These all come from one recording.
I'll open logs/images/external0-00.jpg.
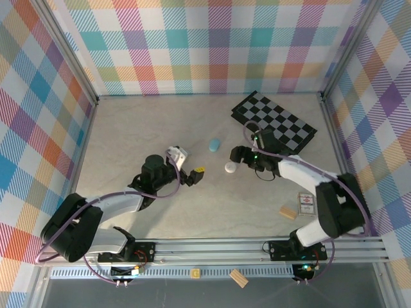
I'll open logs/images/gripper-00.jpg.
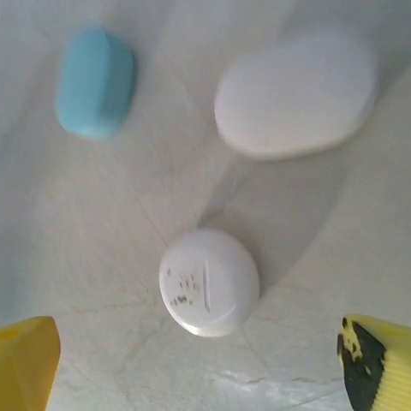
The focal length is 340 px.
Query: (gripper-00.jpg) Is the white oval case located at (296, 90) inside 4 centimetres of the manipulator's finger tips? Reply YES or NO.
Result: NO
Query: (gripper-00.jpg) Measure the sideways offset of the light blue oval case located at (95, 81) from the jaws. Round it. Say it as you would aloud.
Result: Five centimetres to the left
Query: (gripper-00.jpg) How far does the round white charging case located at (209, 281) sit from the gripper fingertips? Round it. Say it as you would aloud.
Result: Six centimetres
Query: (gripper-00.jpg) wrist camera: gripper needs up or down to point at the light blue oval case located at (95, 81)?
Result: Up
